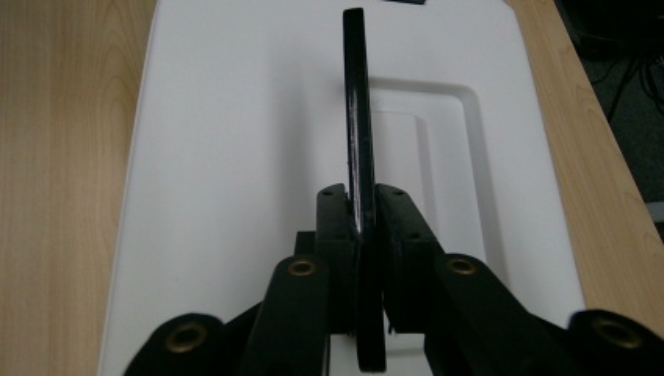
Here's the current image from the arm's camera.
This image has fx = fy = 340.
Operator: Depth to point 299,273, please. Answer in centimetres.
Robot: 7.0
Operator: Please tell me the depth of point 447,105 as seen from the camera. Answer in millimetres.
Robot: 158
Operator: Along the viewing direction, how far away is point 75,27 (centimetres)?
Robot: 28.6
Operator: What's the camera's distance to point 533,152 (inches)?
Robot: 6.0
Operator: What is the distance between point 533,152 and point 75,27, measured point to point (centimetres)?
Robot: 35.5
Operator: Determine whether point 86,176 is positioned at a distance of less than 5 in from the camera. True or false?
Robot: false
